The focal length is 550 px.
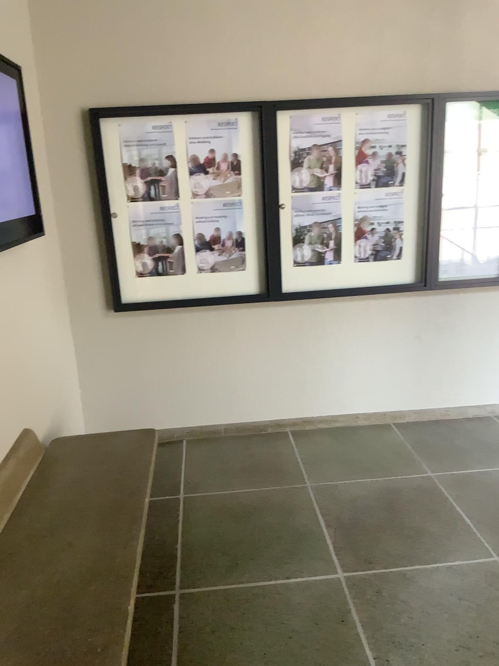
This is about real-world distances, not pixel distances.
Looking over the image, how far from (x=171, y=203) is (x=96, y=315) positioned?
804mm

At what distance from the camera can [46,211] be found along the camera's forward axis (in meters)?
3.10

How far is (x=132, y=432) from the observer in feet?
8.87

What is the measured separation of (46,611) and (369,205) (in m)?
2.64

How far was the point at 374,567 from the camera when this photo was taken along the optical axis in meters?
2.32

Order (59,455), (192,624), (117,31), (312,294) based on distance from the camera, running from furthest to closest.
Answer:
(312,294), (117,31), (59,455), (192,624)

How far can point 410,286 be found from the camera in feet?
11.3

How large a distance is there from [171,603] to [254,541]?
493 mm

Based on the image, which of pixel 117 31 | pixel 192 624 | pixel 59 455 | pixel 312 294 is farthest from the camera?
pixel 312 294

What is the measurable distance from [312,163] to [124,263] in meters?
1.23

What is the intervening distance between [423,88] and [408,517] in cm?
233

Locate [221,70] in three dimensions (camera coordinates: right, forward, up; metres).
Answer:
(-0.15, 3.03, 1.39)

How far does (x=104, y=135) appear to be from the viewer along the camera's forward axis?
10.0 ft

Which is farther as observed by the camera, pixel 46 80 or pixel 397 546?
pixel 46 80

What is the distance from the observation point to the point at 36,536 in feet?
6.22

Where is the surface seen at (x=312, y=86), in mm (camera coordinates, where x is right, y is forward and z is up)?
(354, 3092, 1337)

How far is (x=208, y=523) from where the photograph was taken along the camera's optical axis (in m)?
2.66

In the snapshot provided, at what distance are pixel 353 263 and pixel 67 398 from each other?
1.84 m

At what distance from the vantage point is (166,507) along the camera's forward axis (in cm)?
279

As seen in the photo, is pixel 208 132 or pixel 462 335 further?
pixel 462 335

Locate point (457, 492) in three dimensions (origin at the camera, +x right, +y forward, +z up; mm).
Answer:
(1065, 2824, -845)

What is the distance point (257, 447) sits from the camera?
3.41 meters
